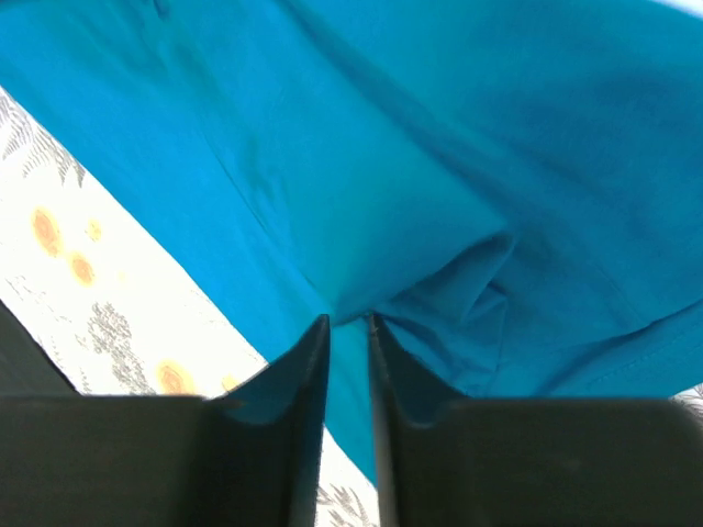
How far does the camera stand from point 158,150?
0.749ft

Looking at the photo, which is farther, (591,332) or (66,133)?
(66,133)

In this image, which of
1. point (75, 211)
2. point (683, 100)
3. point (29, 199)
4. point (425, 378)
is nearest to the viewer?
point (425, 378)

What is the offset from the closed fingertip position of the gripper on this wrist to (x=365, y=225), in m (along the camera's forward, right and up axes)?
(0.025, 0.007, 0.036)

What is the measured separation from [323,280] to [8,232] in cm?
29.0

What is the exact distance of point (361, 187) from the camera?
171 mm

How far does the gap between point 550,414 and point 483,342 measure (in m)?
0.15

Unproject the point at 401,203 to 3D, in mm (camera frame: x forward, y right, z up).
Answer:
(165, 19, 25)

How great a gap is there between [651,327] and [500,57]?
108 mm

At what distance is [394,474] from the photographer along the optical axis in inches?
2.12

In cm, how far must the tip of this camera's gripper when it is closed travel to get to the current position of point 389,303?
3.6

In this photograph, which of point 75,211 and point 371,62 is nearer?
point 371,62

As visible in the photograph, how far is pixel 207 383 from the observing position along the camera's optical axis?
0.898 ft

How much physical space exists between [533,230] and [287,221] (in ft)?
0.34

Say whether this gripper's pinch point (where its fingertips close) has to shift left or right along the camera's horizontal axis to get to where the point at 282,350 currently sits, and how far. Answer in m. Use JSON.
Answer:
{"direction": "left", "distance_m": 0.035}

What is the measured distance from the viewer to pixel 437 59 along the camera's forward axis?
0.15 metres

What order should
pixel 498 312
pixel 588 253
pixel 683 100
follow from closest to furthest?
pixel 683 100 → pixel 588 253 → pixel 498 312

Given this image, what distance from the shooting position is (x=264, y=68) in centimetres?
18.2

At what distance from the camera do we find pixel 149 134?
0.23 metres

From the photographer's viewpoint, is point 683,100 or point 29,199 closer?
point 683,100

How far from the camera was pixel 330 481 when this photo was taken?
0.816 ft

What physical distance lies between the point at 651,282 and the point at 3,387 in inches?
21.34

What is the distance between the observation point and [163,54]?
210mm

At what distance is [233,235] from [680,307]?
0.626ft

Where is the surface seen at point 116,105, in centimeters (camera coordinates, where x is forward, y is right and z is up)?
(23.2, -12.7, 8.8)

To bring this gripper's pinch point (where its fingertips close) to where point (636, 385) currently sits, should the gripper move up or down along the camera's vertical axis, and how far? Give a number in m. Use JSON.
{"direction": "down", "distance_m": 0.024}

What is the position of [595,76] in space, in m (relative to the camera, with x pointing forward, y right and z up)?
(0.134, 0.077, 0.061)
